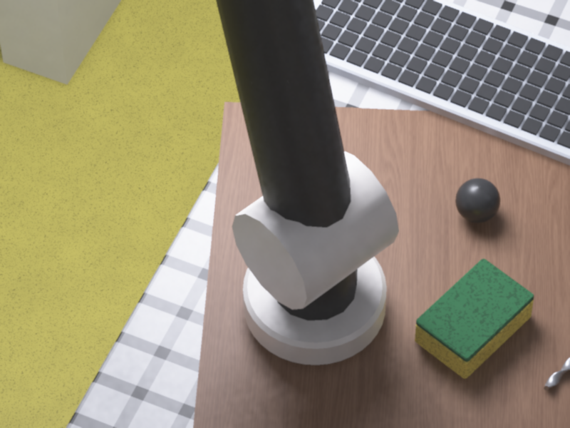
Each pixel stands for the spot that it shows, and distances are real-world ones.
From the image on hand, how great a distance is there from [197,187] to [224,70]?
0.218m

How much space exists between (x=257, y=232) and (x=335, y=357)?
162 mm

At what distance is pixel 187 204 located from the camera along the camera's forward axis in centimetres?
329.0

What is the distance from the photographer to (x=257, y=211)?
2028 millimetres

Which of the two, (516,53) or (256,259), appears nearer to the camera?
(256,259)

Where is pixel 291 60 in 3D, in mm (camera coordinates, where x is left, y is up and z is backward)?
(-5, 124, -1894)

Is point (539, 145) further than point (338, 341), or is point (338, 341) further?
point (539, 145)

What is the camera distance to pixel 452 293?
213.6 cm

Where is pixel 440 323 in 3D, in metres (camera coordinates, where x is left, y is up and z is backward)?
(-0.141, -0.099, -2.117)

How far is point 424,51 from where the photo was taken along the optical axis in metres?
2.332

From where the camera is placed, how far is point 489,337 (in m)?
2.108

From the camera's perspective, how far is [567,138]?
2.266 m

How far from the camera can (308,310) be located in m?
2.106

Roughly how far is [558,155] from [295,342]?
0.345m

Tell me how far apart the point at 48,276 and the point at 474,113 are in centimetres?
107.7

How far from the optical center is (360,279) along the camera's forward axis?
84.47 inches
